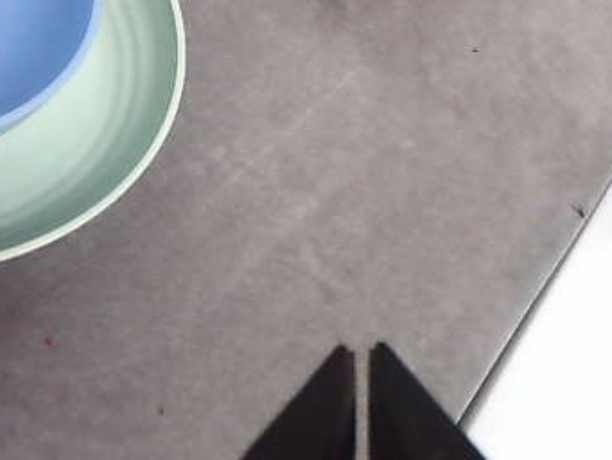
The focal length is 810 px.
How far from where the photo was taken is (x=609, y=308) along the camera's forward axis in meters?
0.422

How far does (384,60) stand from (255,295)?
0.149 meters

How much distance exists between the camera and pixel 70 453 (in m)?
0.295

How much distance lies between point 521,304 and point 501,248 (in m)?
0.029

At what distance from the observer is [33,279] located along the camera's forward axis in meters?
0.310

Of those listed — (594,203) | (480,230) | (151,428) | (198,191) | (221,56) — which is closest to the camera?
(151,428)

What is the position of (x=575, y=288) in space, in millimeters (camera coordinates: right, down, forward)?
(140, 30, 418)

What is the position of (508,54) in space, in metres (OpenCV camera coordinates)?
(0.117, -0.101, 0.457)

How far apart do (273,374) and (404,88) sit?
6.51 inches

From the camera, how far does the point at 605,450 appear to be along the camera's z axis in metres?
0.390

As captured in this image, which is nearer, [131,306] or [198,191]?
[131,306]

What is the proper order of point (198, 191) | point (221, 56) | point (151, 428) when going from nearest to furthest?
point (151, 428)
point (198, 191)
point (221, 56)

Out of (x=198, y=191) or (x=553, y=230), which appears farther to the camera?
(x=553, y=230)

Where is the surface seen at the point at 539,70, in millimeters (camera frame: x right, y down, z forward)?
(136, -93, 464)

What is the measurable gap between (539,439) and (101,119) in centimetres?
23.9

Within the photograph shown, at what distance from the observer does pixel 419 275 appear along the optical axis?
0.380m

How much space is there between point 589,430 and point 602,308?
65 mm

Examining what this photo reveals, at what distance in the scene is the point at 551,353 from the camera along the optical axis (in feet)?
1.302

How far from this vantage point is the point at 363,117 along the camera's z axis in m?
0.396

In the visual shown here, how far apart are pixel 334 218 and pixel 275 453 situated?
28.2 cm

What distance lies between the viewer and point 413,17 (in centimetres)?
43.5

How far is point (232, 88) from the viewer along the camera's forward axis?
371 mm

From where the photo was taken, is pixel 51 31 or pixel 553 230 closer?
pixel 51 31
